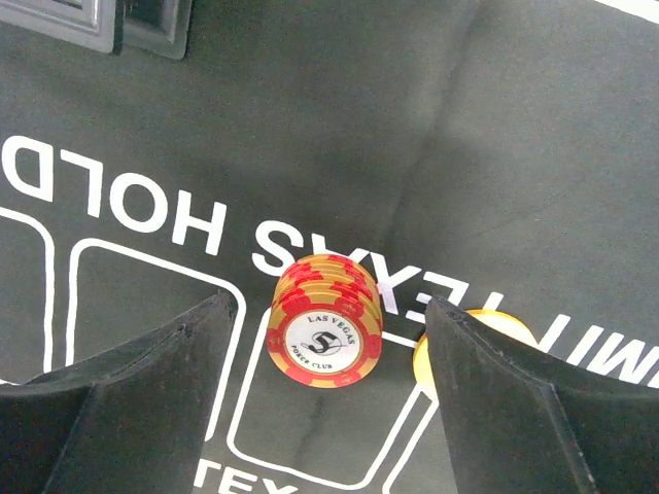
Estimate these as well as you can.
The yellow disc located at (520, 329) appears at a camera distance of 14.9 cm.
To grasp the yellow disc located at (520, 329), the jaws have to slide right.
